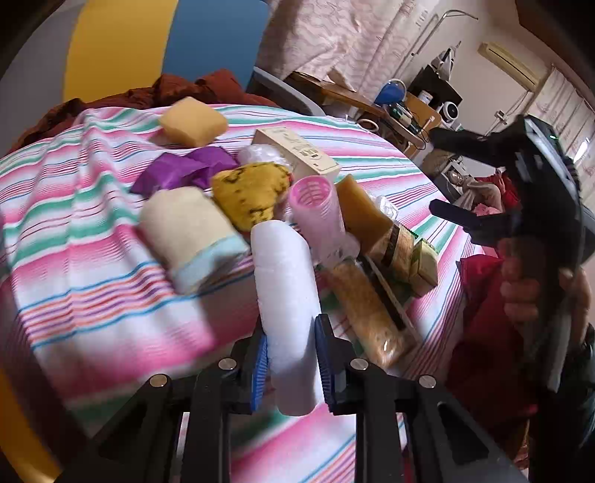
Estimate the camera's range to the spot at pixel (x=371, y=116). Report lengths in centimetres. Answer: Maybe 101.1 cm.
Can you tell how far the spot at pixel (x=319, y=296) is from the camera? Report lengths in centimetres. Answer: Its depth is about 18.8 cm.
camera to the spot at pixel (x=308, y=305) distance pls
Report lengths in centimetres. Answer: The camera is 10.6 cm from the spot at pixel (x=308, y=305).
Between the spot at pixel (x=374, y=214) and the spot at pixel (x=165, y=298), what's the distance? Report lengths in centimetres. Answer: My estimate is 18.2 cm.
